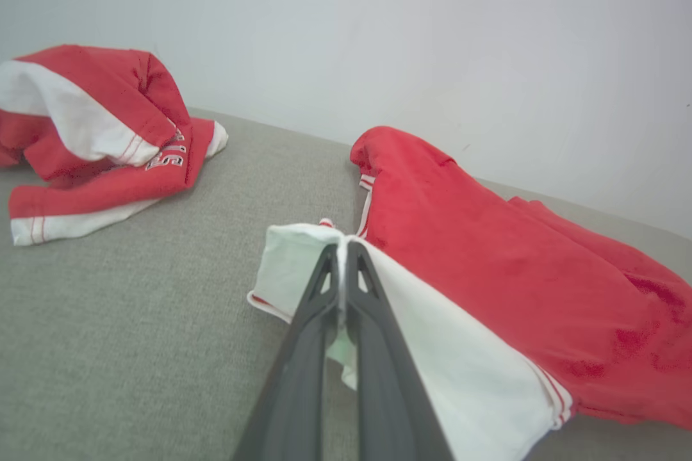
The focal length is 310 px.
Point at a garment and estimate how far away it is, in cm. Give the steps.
Pixel: (77, 107)
Endpoints: (34, 53), (116, 221)
Apparent size = sqrt((116 - 34)^2 + (221 - 53)^2) = 187 px
Physical size ≈ 12.1 cm
Depth = focal length * physical size / apparent size = 310 * 12.1 / 187 = 20.1 cm
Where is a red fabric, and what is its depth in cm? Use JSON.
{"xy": [581, 301], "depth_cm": 24.6}
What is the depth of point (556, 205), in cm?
45.5
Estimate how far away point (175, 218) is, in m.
0.224
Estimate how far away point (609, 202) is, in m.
0.658
